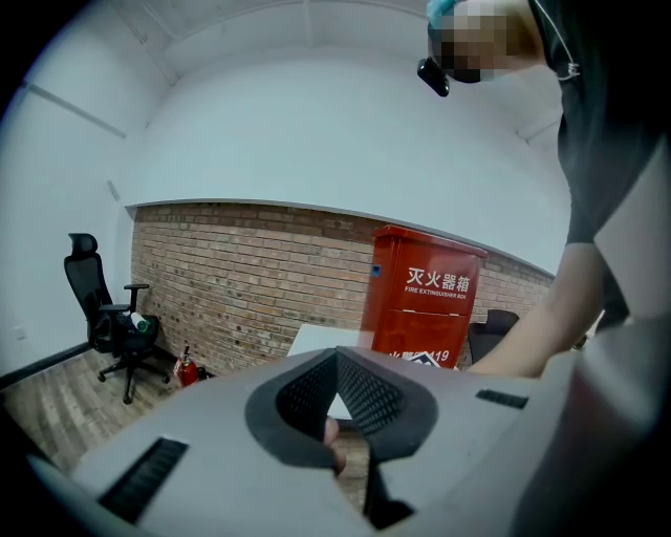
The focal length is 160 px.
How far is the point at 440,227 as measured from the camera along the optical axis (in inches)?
32.05

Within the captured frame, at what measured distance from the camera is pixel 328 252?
0.923 meters

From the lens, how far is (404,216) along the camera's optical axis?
80.9 cm

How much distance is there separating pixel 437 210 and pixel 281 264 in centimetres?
98.1

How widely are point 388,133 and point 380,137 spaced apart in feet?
0.232

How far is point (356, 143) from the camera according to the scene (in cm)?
77.1

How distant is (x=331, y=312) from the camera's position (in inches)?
37.11

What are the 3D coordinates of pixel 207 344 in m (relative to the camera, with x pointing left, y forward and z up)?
(0.989, 0.955, -0.580)

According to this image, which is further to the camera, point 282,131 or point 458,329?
point 282,131

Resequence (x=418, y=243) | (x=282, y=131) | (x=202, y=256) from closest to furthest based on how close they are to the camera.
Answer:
(x=418, y=243)
(x=282, y=131)
(x=202, y=256)

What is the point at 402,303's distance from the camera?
0.412 metres

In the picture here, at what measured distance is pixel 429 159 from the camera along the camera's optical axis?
2.566 ft

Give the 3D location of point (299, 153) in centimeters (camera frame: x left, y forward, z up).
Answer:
(20.7, 77.0, 65.3)

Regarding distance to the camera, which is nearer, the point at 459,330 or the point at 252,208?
the point at 459,330

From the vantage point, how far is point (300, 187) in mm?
788

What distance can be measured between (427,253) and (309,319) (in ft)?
2.514

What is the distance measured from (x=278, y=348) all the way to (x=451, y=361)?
96.1 cm

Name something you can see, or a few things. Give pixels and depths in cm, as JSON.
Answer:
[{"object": "box", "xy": [428, 298], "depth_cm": 41.2}]
